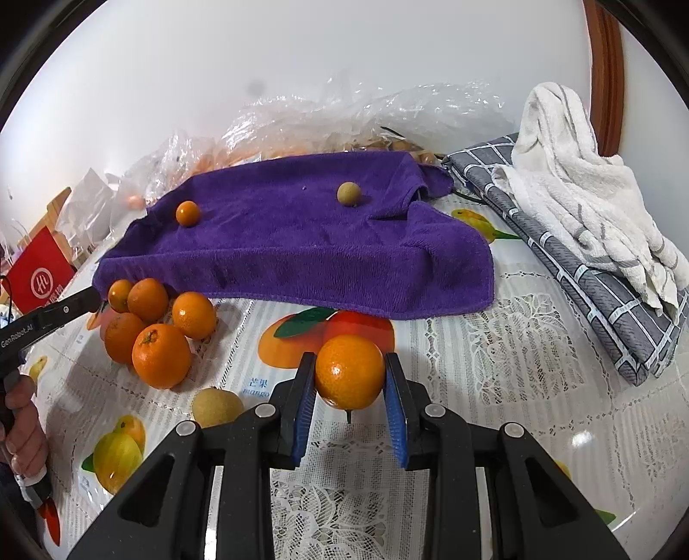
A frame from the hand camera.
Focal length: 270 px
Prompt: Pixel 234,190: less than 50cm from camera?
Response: Yes.

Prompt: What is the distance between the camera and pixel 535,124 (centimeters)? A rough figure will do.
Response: 22cm.

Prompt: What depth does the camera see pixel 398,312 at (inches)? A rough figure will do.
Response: 6in.

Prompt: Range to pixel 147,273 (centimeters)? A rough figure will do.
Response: 19cm.

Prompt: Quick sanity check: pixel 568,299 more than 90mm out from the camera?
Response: Yes.

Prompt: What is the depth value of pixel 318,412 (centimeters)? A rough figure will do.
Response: 13cm.

